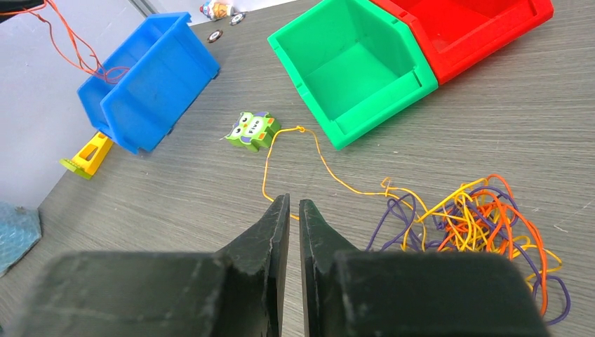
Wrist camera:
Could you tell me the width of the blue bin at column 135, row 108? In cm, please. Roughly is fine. Around 24 centimetres, I'd say.
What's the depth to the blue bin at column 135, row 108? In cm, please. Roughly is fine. That's 48 centimetres.
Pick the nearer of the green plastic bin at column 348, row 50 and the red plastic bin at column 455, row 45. Going with the red plastic bin.
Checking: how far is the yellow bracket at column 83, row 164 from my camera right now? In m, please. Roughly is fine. Somewhere near 0.59 metres.
